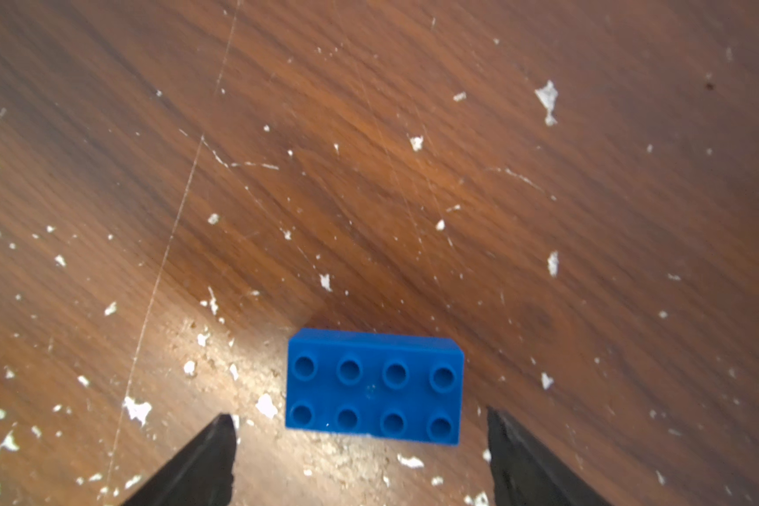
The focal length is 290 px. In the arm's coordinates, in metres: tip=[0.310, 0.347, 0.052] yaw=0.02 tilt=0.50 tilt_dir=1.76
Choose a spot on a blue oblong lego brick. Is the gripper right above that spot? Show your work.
Blue oblong lego brick: at (372, 386)
Spot straight below the gripper: (356, 422)
Offset right in the image ≈ 0.005 m
Offset up in the image ≈ 0.012 m
Image right, in the arm's axes = (cos(yaw), sin(yaw)) = (cos(0.02), sin(0.02)) = (1.000, 0.020)
Image up, in the arm's axes = (-sin(yaw), cos(yaw)) = (-0.020, 1.000)
Move = offset right * image right + offset up * image up = 0.005 * (1.000, 0.020) + 0.012 * (-0.020, 1.000) = (0.005, 0.012) m
Target = tip + move = (0.310, 0.347) + (0.005, 0.012) = (0.315, 0.359) m
Distance to move = sqrt(0.005^2 + 0.012^2) = 0.013 m
Lined up (within 0.02 m)? 0.013 < 0.02, so yes
